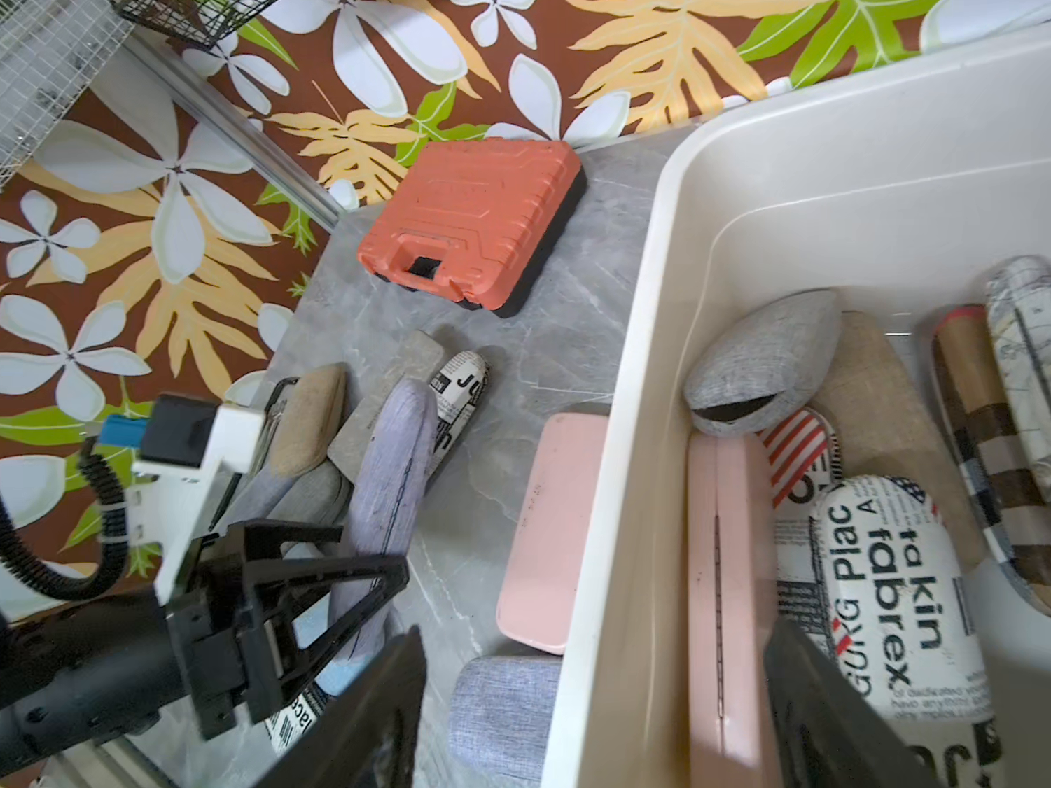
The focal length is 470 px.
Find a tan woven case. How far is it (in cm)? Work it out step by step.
Location: (886, 423)
Edges: (846, 474), (936, 427)
Size in pixels = √((936 − 846)² + (474 − 427)²) = 102 px
Actual size ≈ 5.5 cm
Distance from the camera = focal length × actual size / size in pixels = 470 × 5.5 / 102 = 25.3 cm
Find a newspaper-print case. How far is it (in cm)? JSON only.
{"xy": [900, 611], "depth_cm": 21.4}
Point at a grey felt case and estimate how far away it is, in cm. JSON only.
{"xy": [762, 365], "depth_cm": 20.0}
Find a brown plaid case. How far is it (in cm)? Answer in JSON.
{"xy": [1002, 496], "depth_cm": 22.9}
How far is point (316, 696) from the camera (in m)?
0.386
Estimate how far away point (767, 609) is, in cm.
22.4
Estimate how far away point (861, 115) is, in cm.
21.6
